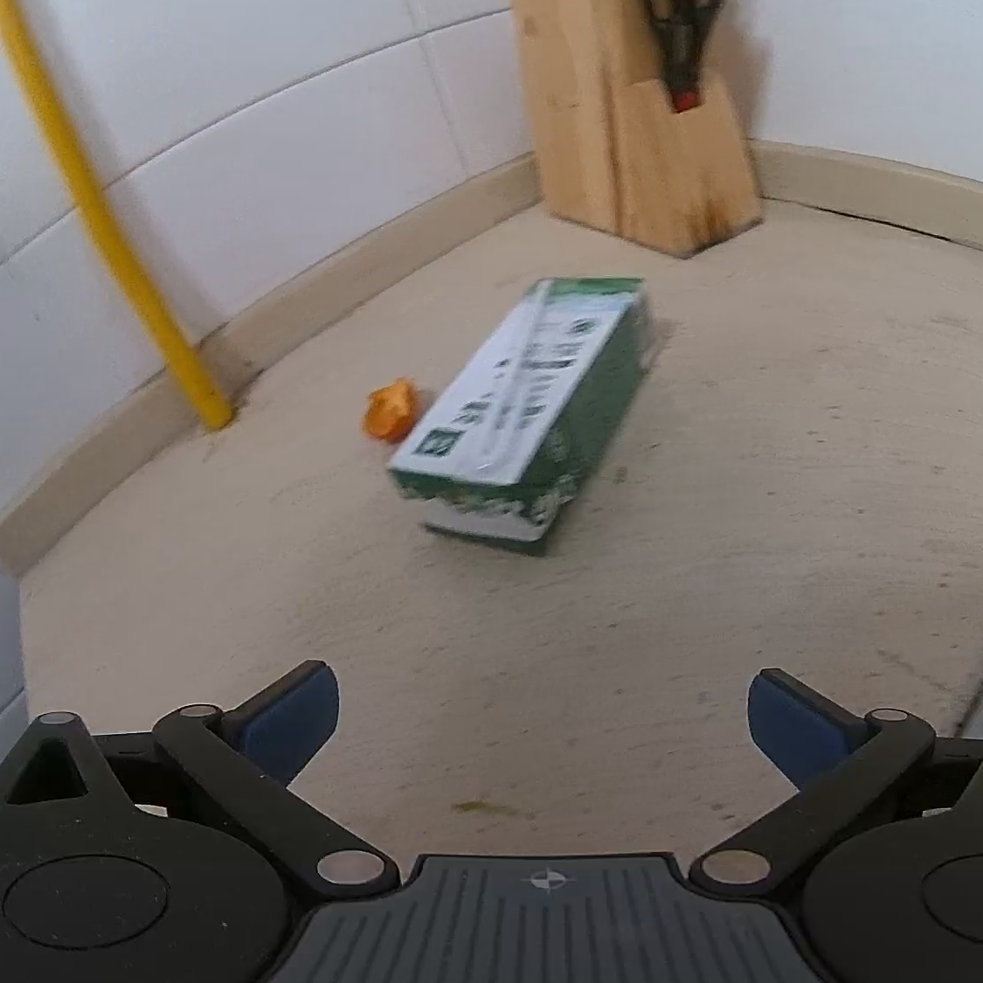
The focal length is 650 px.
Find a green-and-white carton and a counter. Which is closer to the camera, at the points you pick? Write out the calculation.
Green-and-white carton: pixel (528, 418), depth ≈ 22.1 cm
Counter: pixel (634, 632), depth ≈ 20.0 cm
Compare the depths: 20.0 < 22.1
Closer to the camera: counter
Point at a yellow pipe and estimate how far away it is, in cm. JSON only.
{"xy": [107, 225], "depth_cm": 29.1}
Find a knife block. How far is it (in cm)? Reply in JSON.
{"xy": [618, 135], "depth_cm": 33.4}
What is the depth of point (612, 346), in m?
0.250
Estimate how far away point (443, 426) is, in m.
0.232
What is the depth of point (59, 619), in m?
0.288
